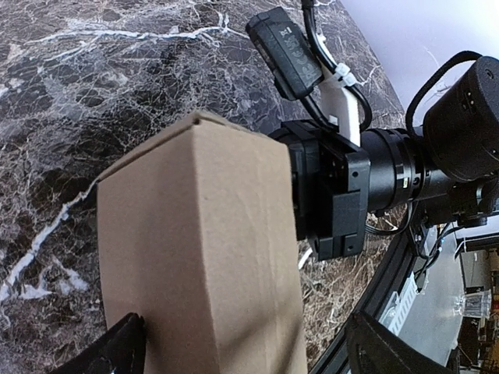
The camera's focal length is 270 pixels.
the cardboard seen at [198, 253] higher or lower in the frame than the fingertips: higher
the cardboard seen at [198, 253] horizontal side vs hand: left
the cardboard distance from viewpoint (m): 0.075
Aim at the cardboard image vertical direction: up
